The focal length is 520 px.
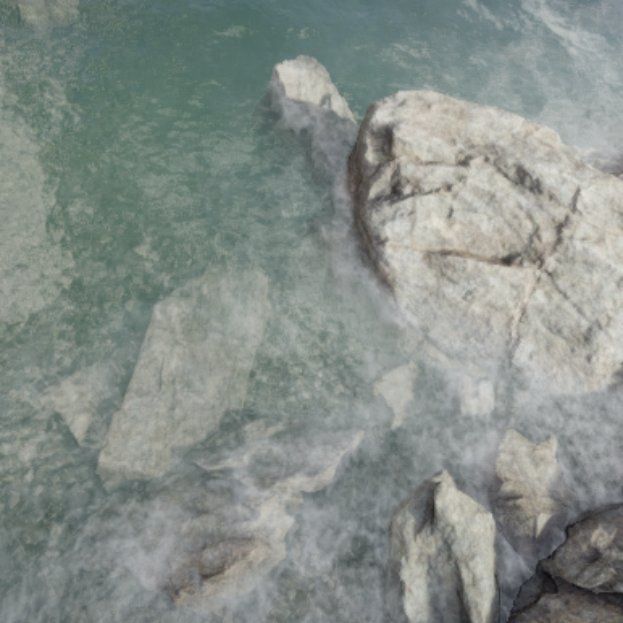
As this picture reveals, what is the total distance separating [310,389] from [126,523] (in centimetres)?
387

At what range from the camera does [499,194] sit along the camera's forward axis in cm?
920

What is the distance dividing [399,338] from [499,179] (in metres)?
3.45

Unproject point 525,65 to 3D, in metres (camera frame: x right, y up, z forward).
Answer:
(6.21, 7.28, 15.04)

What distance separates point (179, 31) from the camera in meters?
12.2

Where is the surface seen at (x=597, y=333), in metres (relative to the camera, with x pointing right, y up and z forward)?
(4.94, -0.27, 9.91)

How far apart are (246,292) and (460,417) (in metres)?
4.56

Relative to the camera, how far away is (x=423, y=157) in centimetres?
905

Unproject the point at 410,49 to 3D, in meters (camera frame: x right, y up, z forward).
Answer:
(2.82, 7.53, 14.21)

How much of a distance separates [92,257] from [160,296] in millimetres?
1687

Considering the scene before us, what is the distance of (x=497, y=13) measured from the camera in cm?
1566

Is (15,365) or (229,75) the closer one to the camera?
(15,365)

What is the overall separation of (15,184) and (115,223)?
2288 millimetres

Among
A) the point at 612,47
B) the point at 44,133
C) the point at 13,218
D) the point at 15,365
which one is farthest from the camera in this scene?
the point at 612,47

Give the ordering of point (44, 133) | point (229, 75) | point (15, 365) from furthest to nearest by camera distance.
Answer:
point (229, 75)
point (44, 133)
point (15, 365)

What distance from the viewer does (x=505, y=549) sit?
9145mm

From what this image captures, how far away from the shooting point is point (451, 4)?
50.1 feet

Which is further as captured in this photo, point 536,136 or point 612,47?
point 612,47

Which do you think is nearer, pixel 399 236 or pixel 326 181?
pixel 399 236

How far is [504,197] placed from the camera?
9.24 metres

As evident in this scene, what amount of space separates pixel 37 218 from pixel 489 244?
8851mm

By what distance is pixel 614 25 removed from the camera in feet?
54.1

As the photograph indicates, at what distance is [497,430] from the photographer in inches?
380
